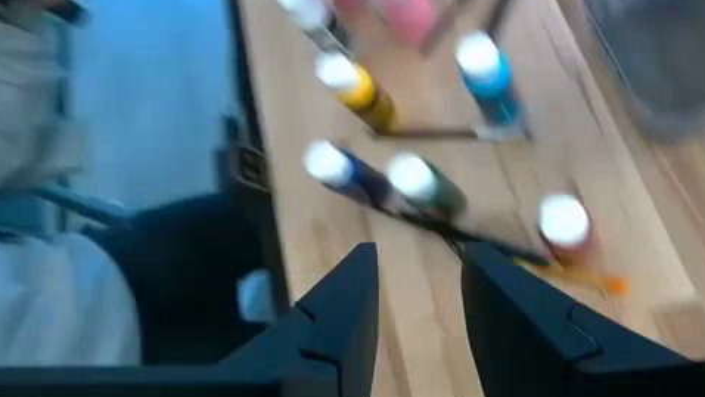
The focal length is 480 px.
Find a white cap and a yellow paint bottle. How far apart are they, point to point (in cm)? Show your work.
White cap: pixel (564, 216), depth ≈ 27.8 cm
Yellow paint bottle: pixel (344, 76), depth ≈ 37.2 cm
Difference in the image plane ≈ 16.9 cm
Depth difference = 37.2 - 27.8 = 9.4 cm
Distance = √(difference in the image plane² + depth difference²) = √(16.9² + 9.4²) = 19.3 cm
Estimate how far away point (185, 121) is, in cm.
176.2
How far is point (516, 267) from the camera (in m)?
0.089
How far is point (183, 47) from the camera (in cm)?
187.6
